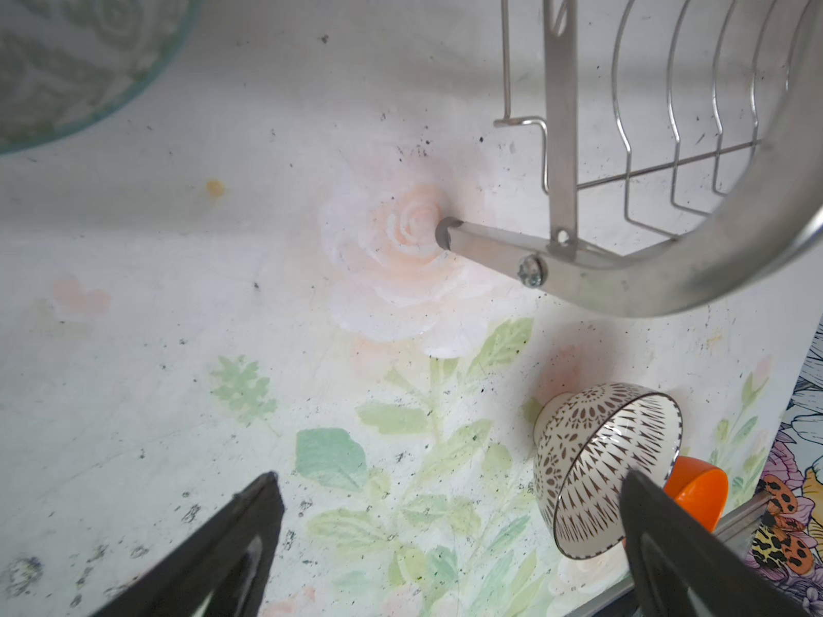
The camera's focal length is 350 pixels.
Is the strip of image to the left of the grey-green bowl @ (51, 70) wider than the strip to its right?
(A) yes
(B) no
(B)
Drag the black-and-white lattice bowl @ (602, 464) horizontally toward the nearest side edge of the frame. Which of its sides is at the back, left or right?
(A) right
(B) left
(B)
Where should a robot be, right or left of the grey-green bowl @ (51, 70), to push it away from the side edge of the picture it's nearest?
(A) right
(B) left
(B)
